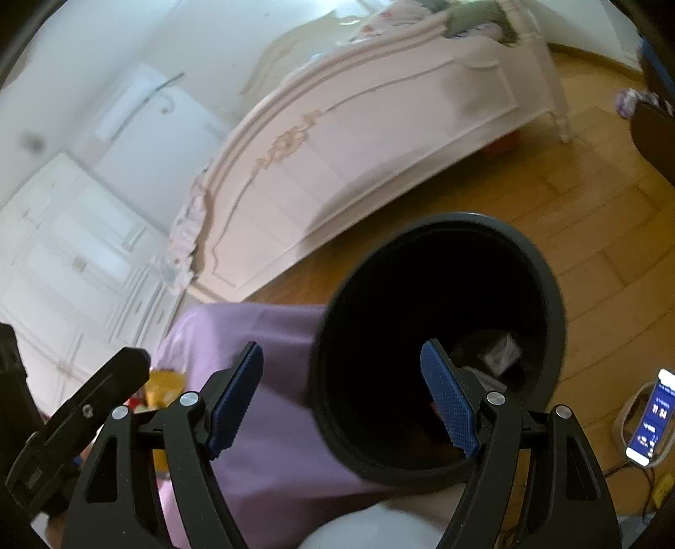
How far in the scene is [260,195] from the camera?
0.91 metres

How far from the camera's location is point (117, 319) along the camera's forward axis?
5.301ft

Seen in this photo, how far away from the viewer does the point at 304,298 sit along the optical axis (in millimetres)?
1259

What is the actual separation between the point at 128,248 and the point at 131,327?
2.632ft

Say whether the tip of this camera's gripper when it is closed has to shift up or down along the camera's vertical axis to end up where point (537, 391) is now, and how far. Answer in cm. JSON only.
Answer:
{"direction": "down", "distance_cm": 3.4}

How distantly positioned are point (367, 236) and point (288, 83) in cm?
74.6

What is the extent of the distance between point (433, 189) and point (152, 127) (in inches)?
116.30

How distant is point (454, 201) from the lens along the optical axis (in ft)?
2.98

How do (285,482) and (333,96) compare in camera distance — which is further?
(333,96)

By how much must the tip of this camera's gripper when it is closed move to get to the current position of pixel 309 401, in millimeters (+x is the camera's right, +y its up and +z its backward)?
(-35, -100, -143)

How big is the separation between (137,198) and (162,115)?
99.3cm

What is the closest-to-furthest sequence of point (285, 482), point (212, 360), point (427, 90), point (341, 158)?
1. point (285, 482)
2. point (212, 360)
3. point (427, 90)
4. point (341, 158)

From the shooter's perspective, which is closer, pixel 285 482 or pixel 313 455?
pixel 285 482

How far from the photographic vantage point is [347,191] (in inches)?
35.59

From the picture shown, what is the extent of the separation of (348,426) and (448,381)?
0.21m

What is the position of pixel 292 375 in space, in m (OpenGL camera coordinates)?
(-0.054, -0.108, -0.281)

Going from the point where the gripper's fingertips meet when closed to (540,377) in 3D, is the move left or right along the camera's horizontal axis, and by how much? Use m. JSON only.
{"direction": "right", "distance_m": 0.127}

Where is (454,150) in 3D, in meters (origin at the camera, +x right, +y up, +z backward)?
(0.396, 0.449, -0.754)

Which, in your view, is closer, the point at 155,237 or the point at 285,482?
the point at 285,482

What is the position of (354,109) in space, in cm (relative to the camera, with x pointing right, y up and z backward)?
(4.5, 52.3, -67.3)

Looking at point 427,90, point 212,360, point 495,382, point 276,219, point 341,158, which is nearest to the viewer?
point 212,360

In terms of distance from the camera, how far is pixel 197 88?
2.01 m

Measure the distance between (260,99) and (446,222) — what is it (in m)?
2.85

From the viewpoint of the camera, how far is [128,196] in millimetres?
2016

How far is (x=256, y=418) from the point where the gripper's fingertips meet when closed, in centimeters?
12.1

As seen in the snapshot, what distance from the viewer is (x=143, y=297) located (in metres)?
1.91

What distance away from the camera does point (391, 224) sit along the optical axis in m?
1.10
